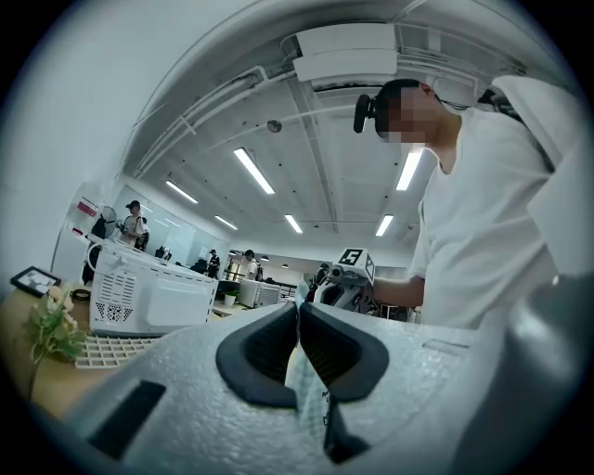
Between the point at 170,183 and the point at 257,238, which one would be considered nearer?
the point at 170,183

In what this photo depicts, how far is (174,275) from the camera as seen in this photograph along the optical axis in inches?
15.03

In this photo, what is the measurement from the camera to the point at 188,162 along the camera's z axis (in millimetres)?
3451

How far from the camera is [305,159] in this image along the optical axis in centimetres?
289.3

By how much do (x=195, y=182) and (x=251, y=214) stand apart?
2.606 m

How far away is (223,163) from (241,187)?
3.434 feet

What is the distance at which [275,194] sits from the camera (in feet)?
14.353

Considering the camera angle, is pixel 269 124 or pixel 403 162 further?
pixel 403 162

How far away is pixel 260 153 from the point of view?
2.976m

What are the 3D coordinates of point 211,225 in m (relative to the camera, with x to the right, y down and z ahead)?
(-3.862, -0.344, 5.714)

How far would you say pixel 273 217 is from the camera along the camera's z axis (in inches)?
226.52

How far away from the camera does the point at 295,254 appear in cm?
552.6

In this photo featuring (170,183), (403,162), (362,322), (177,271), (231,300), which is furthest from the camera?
(170,183)

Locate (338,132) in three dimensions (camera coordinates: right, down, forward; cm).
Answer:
(72.7, -179.6, 210.7)

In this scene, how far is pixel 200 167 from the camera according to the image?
11.880ft

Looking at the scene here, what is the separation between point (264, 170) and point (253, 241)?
3380mm

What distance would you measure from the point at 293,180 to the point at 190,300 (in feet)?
11.921
